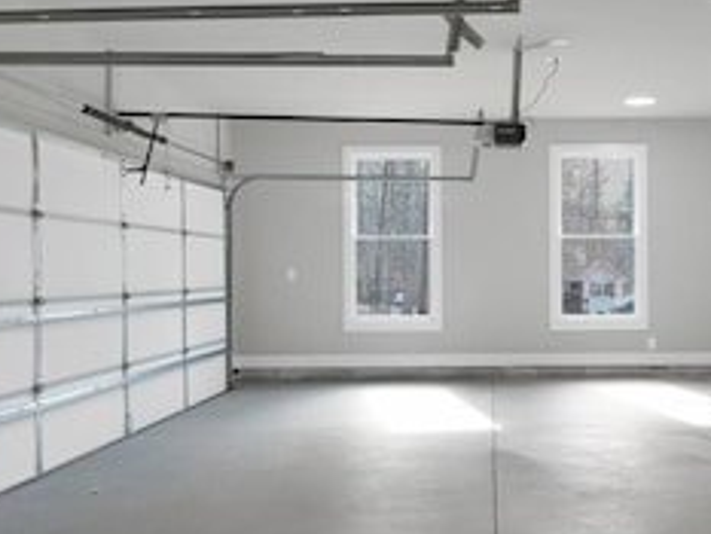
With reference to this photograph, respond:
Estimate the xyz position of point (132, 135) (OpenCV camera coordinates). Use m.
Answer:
(-1.59, -0.96, 6.95)

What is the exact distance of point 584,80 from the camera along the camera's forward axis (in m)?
7.62

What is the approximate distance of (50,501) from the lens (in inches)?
191

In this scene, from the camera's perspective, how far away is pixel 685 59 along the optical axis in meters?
6.76

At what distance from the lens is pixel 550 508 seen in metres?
4.22

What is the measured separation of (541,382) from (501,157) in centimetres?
255

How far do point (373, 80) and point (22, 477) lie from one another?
4154mm

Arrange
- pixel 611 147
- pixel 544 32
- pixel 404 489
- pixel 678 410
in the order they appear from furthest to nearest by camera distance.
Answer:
pixel 611 147
pixel 678 410
pixel 544 32
pixel 404 489

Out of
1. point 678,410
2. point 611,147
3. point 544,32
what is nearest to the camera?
point 544,32

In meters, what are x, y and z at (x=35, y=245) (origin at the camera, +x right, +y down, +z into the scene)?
(-1.78, -0.11, 5.42)

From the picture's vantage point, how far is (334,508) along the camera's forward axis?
4.45 m

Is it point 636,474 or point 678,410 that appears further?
point 678,410

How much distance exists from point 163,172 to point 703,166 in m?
5.77

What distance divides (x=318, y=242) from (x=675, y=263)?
13.1 feet

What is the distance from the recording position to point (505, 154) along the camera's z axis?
32.1ft

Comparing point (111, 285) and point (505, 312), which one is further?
point (505, 312)

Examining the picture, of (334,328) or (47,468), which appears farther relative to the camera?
(334,328)

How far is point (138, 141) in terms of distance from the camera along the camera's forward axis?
7.13 metres

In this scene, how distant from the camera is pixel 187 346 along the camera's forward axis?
7988mm

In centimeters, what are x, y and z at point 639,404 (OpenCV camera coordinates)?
(252, 121, 750)

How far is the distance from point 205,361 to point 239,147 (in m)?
2.64

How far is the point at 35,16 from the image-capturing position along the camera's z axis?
12.8 ft

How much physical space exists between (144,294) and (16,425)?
1918 millimetres
